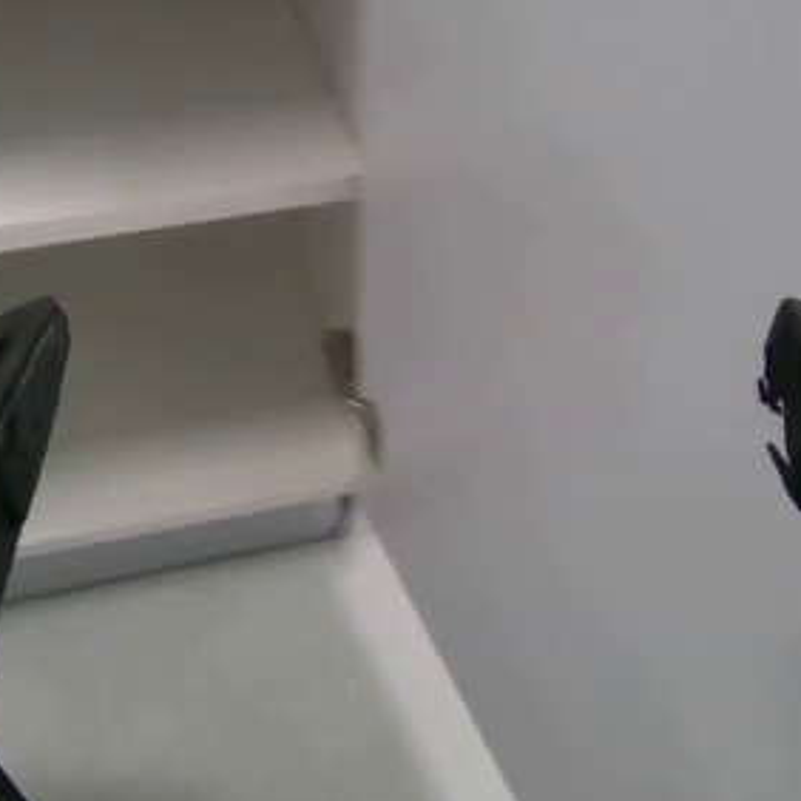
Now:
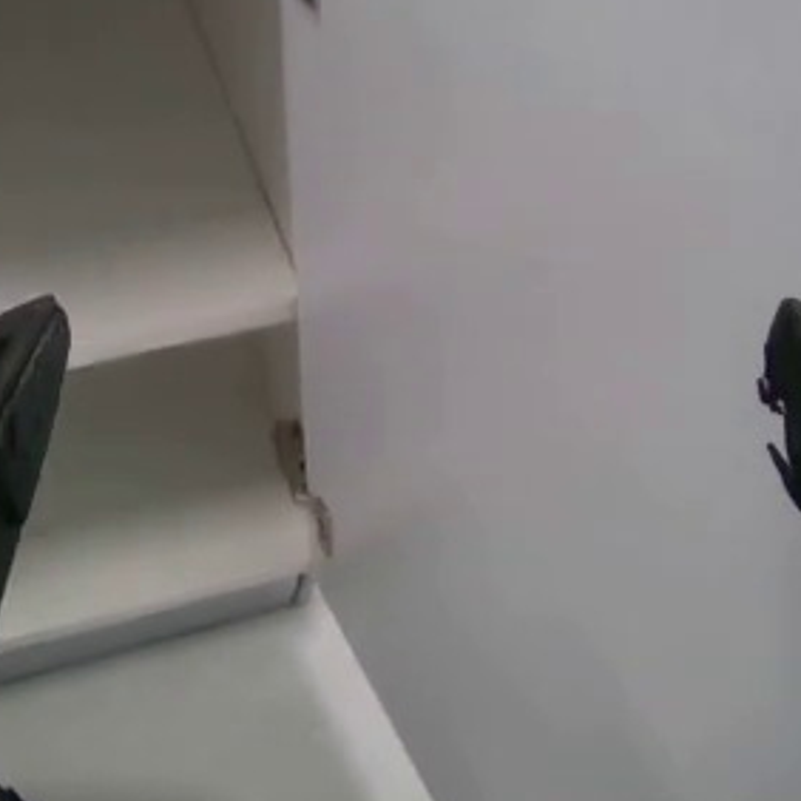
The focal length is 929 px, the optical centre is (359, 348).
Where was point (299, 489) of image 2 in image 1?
[349, 396]
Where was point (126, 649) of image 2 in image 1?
[162, 572]
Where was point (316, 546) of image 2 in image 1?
[365, 460]
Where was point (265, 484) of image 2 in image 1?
[312, 398]
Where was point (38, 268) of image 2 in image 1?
[99, 137]
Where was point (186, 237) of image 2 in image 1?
[248, 114]
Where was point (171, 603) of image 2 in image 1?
[212, 518]
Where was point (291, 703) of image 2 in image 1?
[327, 633]
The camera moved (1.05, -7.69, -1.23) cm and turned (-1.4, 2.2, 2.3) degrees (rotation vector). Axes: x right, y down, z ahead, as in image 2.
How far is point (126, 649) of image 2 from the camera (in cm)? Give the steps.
Same point in image 1: (162, 572)
Lens distortion: small
With the camera's turn undone = (162, 572) rotated by (1.4, -2.2, -2.3) degrees = (134, 558)
Shift in y = 558 − 649 = -91 px
Pixels from centre = 558 − 348 = 210 px
Depth = (focal length × move down − pixels from centre × move ahead) / shift = (929 × (-7.69) − 210 × (-1.23)) / (-91) = (-7144.01 − (-258.3)) / (-91) = -6885.71 / (-91) = 75.7 cm
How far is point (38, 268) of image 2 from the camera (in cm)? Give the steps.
Same point in image 1: (99, 137)
Lens distortion: small
With the camera's turn undone = (99, 137) rotated by (1.4, -2.2, -2.3) degrees = (50, 122)
Shift in y = 122 − 268 = -146 px
Pixels from centre = 122 − 348 = -226 px
Depth = (focal length × move down − pixels from centre × move ahead) / shift = (929 × (-7.69) − (-226) × (-1.23)) / (-146) = (-7144.01 − 277.98) / (-146) = -7421.99 / (-146) = 50.8 cm
